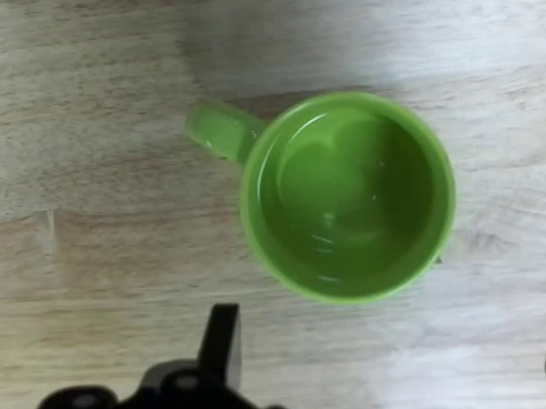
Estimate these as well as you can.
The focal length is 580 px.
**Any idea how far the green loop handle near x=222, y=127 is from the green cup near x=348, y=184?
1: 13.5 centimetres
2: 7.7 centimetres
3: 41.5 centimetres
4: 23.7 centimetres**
2

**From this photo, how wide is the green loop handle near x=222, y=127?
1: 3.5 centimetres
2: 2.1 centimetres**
2

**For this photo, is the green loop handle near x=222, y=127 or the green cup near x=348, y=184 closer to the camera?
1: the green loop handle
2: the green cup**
1

